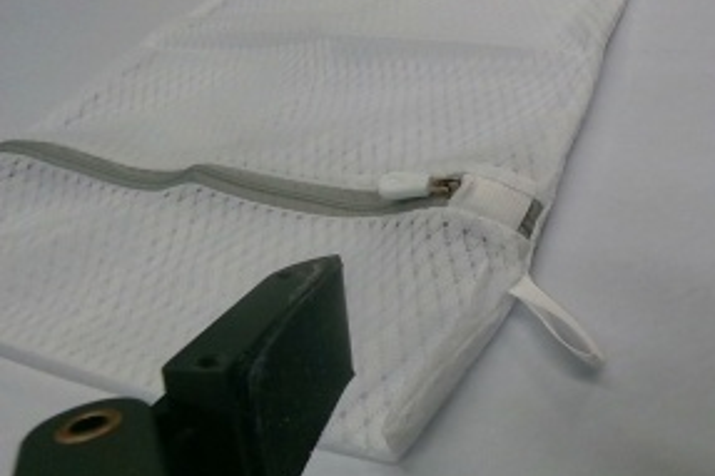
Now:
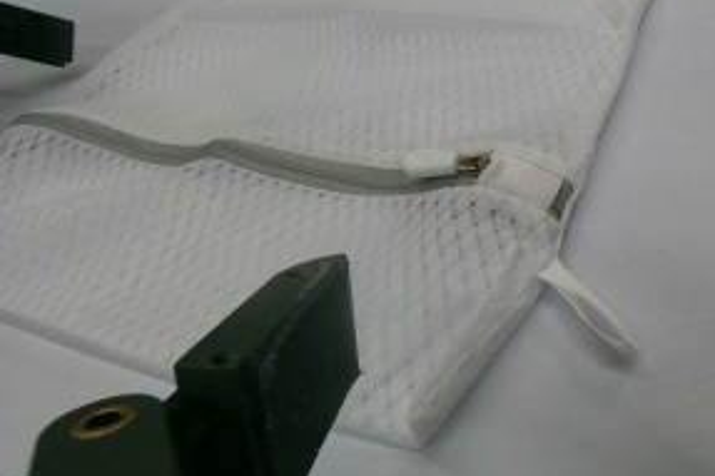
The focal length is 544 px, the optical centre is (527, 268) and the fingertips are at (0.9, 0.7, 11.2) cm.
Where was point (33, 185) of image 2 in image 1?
[11, 213]
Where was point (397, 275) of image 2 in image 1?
[373, 294]
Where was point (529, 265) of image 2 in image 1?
[500, 282]
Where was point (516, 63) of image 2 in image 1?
[489, 86]
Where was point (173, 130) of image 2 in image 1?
[152, 156]
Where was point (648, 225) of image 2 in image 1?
[615, 241]
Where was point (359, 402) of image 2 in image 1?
[338, 418]
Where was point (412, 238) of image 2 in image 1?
[387, 257]
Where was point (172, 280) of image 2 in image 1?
[152, 304]
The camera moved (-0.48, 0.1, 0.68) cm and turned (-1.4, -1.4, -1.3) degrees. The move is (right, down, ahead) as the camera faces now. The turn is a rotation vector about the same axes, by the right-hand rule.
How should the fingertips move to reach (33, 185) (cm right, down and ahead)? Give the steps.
Same point in image 1: (11, 213)
Lens distortion: small
Corrected for the turn = (11, 213) rotated by (1.4, 1.4, 1.3) degrees = (36, 190)
Disparity in y = 190 - 185 = 5 px, too small to triangulate
Depth by eye ~ 24.0 cm
Right of the camera ~ -22.0 cm
Down from the camera ~ -3.7 cm
Offset = (right, down, depth) - fingertips = (-22.0, -3.7, 24.0) - (0.9, 0.7, 11.2) = (-22.9, -4.4, 12.8) cm
Between the fingers? no
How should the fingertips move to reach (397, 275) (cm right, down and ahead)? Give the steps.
Same point in image 1: (373, 294)
Lens distortion: small
Corrected for the turn = (373, 294) rotated by (1.4, 1.4, 1.3) degrees = (387, 277)
Disparity in x = 387 - 397 = -10 px
Pixels from centre = 387 - 527 = -140 px
Depth = (focal length * move right - pixels from centre * move ahead) / disparity = (544 * (-0.48) - (-140) * 0.68) / (-10) = (-261.12 - (-95.2)) / (-10) = -165.92 / (-10) = 16.6 cm
Right of the camera = (x - centre x) * depth / focal length = (397 - 527) * 16.6 / 544 = -4.0 cm
Down from the camera = (y - centre y) * depth / focal length = (275 - 268) * 16.6 / 544 = 0.2 cm
Offset = (right, down, depth) - fingertips = (-4.0, 0.2, 16.6) - (0.9, 0.7, 11.2) = (-4.9, -0.5, 5.4) cm
Between the fingers? no
